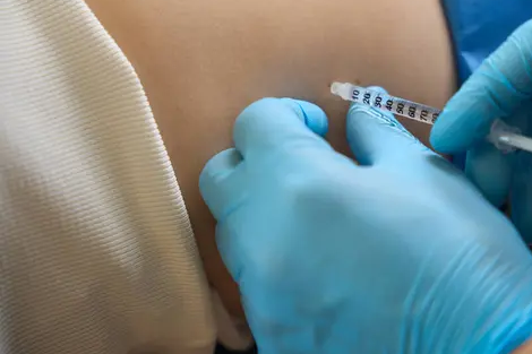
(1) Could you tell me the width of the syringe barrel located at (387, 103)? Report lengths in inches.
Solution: 0.3 inches
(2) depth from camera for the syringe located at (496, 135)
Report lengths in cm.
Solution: 41.9 centimeters
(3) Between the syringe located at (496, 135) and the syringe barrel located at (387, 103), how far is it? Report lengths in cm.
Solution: 5.3 centimeters
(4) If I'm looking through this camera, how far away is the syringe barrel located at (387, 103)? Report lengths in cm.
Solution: 44.0 centimeters
